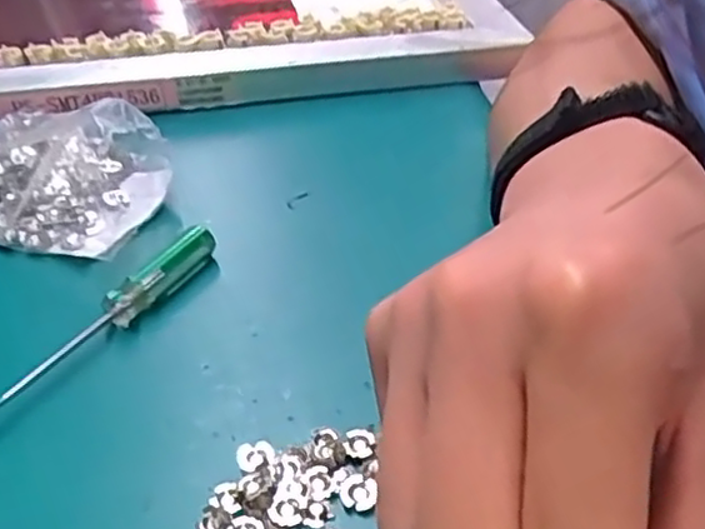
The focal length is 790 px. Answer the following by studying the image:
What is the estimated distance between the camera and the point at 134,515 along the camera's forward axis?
232mm

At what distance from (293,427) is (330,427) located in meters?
0.01

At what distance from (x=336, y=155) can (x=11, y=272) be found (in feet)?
0.62

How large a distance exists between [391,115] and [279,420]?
0.24 m

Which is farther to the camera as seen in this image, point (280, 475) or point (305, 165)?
point (305, 165)

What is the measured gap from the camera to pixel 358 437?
0.824 feet

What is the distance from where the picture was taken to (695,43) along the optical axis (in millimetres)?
339

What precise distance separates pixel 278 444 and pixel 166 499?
39 mm

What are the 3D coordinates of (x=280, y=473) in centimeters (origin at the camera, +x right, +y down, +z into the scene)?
(-2.2, 6.5, 23.8)

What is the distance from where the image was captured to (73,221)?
353 mm

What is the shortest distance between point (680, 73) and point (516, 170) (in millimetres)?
139

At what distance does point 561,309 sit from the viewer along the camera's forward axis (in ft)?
0.45

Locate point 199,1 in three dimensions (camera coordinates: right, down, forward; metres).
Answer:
(-0.105, -0.178, 0.577)

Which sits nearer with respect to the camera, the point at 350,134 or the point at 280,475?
the point at 280,475

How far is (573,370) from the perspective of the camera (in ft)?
0.45

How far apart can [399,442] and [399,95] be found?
0.33m

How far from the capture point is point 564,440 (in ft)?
0.45

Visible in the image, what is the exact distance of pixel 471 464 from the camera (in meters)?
0.15

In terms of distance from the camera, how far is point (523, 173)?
9.93 inches

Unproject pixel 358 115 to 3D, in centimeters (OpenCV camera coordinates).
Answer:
(0.4, -8.2, 46.0)
